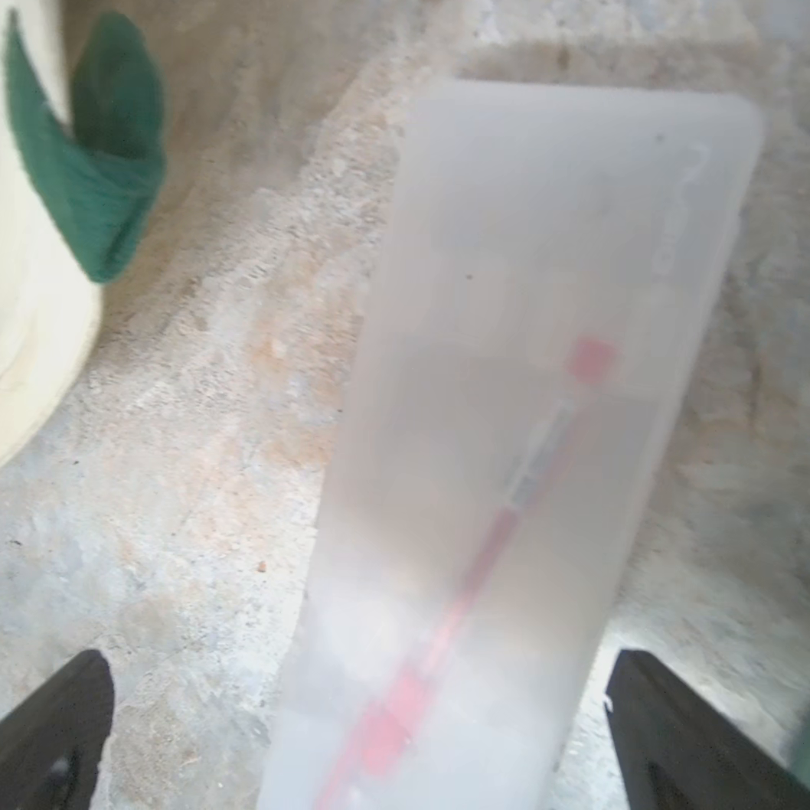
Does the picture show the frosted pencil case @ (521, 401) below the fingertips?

no

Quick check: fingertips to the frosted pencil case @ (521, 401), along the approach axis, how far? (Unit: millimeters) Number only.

51

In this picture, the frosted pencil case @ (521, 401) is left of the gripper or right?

right

